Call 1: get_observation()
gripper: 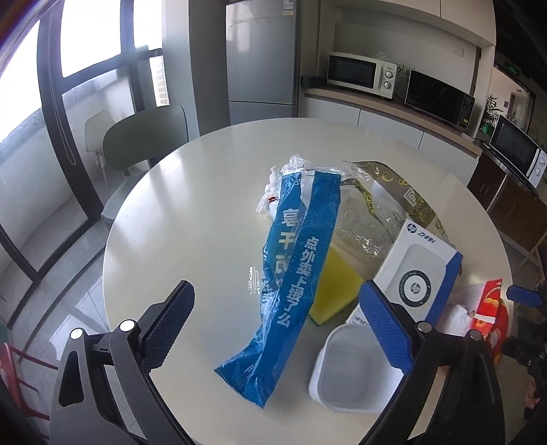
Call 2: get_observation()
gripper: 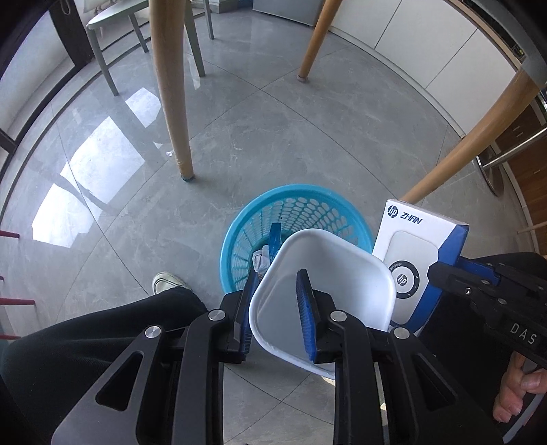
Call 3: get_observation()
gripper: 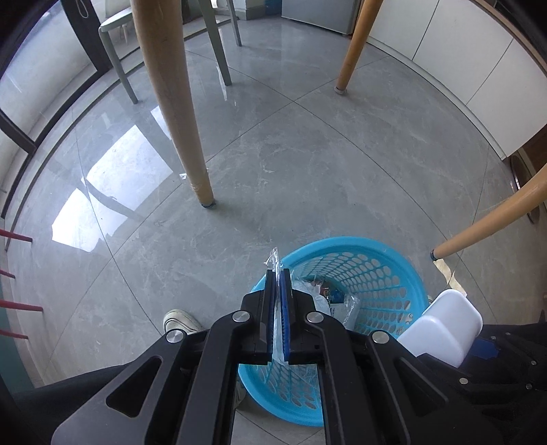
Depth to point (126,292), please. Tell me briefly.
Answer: Point (126,292) sits 459 mm from the camera.
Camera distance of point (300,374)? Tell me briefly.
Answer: The depth of point (300,374) is 311 mm.
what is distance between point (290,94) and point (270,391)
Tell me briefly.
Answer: The distance from point (290,94) to point (270,391) is 810 mm.
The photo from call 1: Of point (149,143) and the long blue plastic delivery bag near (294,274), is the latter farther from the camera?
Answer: No.
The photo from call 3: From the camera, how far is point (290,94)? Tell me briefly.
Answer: The distance from the camera to point (290,94) is 644 mm.
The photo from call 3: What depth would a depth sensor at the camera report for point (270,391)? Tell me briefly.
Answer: The photo places point (270,391) at a depth of 212 mm.
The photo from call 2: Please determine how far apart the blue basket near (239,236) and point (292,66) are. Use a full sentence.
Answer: The 3D distance between the blue basket near (239,236) and point (292,66) comes to 854 mm.
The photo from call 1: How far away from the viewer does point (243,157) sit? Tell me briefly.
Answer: Point (243,157) sits 399 mm from the camera.
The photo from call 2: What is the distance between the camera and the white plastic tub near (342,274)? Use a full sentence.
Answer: The white plastic tub near (342,274) lies at roughly 107 mm from the camera.
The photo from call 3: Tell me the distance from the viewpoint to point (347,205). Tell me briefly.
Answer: The depth of point (347,205) is 529 mm.
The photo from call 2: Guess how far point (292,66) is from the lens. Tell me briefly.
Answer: Along the camera's viewing axis, point (292,66) is 754 mm out.
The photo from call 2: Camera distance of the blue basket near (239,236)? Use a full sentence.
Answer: Along the camera's viewing axis, the blue basket near (239,236) is 352 mm out.
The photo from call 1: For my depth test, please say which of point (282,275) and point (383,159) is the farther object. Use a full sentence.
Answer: Of the pair point (282,275) and point (383,159), the one farther out is point (383,159).
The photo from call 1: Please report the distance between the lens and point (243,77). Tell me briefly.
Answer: The photo places point (243,77) at a depth of 1098 mm.
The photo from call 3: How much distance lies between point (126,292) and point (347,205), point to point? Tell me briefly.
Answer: distance from point (126,292) to point (347,205) is roughly 656 mm
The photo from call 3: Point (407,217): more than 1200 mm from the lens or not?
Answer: No.
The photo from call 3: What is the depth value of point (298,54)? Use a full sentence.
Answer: Seen from the camera, point (298,54) lies at a depth of 736 mm.
